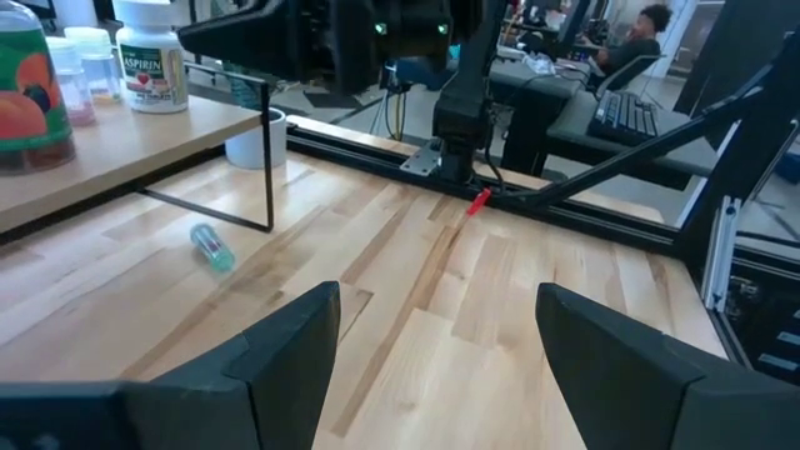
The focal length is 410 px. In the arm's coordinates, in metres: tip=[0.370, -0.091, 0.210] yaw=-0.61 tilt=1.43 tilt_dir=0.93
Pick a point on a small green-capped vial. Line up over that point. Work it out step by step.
Small green-capped vial: at (211, 246)
Where the gripper would land: below the picture
Gap right in the picture ≈ -0.179 m
Gap up in the picture ≈ 0.285 m
Picture right, in the arm's axes = (cos(yaw), sin(yaw)) = (cos(-0.61), sin(-0.61)) = (0.820, -0.573)
Picture up, in the arm's axes = (-sin(yaw), cos(yaw)) = (0.573, 0.820)
Move = gap right * picture right + gap up * picture up = -0.179 * (0.820, -0.573) + 0.285 * (0.573, 0.820) = (0.017, 0.336) m
Goal = tip + move = (0.370, -0.091) + (0.017, 0.336) = (0.387, 0.245) m
Distance to move = sqrt(0.017^2 + 0.336^2) = 0.336 m
Already lined up (within 0.02 m)? 0.336 >= 0.02, so no
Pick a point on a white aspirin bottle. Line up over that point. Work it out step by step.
White aspirin bottle: at (150, 56)
Where the gripper would land: below the picture
Gap right in the picture ≈ -0.234 m
Gap up in the picture ≈ 0.293 m
Picture right, in the arm's axes = (cos(yaw), sin(yaw)) = (cos(-0.61), sin(-0.61)) = (0.820, -0.573)
Picture up, in the arm's axes = (-sin(yaw), cos(yaw)) = (0.573, 0.820)
Move = gap right * picture right + gap up * picture up = -0.234 * (0.820, -0.573) + 0.293 * (0.573, 0.820) = (-0.024, 0.374) m
Goal = tip + move = (0.370, -0.091) + (-0.024, 0.374) = (0.346, 0.283) m
Distance to move = sqrt((-0.024)^2 + 0.374^2) = 0.375 m
Already lined up (within 0.02 m)? 0.375 >= 0.02, so no
